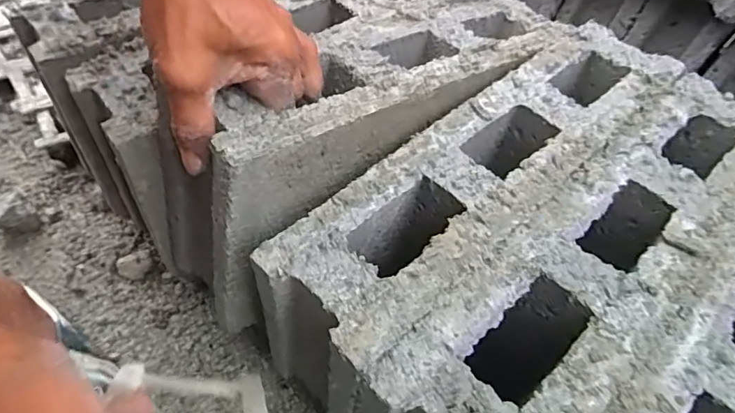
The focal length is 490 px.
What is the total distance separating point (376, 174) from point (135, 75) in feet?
0.643

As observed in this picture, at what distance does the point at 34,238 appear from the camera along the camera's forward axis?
545 mm

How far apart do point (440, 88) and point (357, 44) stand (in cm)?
7.3

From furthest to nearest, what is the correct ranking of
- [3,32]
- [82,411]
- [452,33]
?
[3,32], [452,33], [82,411]

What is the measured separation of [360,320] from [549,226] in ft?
0.469

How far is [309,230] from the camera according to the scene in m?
0.296

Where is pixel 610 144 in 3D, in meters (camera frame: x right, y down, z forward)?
(0.178, -0.045, 0.374)

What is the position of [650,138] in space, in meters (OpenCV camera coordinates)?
(0.213, -0.051, 0.386)

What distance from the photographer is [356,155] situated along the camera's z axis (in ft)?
1.119

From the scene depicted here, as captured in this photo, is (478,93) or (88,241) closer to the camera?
(478,93)

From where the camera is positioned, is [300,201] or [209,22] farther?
[300,201]

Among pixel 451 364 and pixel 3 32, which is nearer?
pixel 451 364

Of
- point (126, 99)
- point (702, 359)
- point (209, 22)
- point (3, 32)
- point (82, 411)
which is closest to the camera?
point (82, 411)

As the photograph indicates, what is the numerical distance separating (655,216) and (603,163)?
0.052 metres

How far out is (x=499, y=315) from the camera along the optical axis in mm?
281

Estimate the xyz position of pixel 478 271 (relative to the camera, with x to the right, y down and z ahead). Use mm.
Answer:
(65, 39, 295)

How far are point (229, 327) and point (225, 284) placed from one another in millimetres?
61

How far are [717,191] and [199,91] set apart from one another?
35.4cm

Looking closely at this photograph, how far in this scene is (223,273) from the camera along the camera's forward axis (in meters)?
0.333

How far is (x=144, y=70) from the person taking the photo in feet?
1.184

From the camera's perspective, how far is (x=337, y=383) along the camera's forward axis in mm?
296

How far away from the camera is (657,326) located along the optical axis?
0.290 m

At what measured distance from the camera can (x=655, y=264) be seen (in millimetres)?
315
